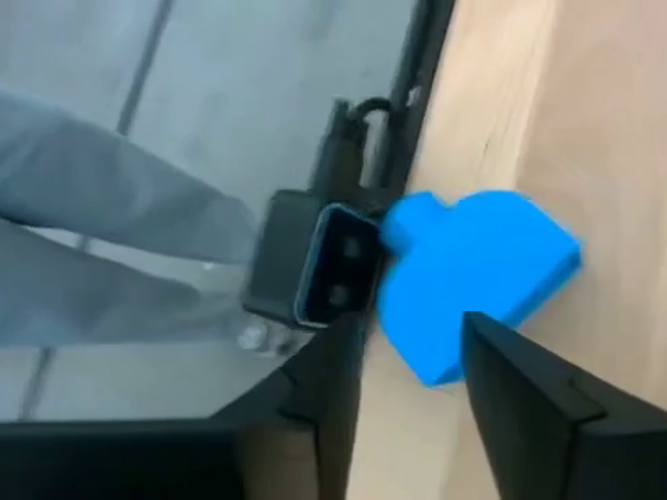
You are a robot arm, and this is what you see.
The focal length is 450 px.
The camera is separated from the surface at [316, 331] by 15.6 cm.
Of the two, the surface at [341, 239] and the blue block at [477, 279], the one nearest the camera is the blue block at [477, 279].
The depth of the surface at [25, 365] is 167.8 cm.
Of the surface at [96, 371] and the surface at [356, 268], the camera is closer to the surface at [356, 268].
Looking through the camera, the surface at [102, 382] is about 145.8 cm away.
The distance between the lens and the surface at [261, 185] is 132.4 cm.
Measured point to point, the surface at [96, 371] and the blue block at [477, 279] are 161.8 cm apart.
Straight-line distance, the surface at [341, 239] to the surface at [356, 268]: 1.5 cm.
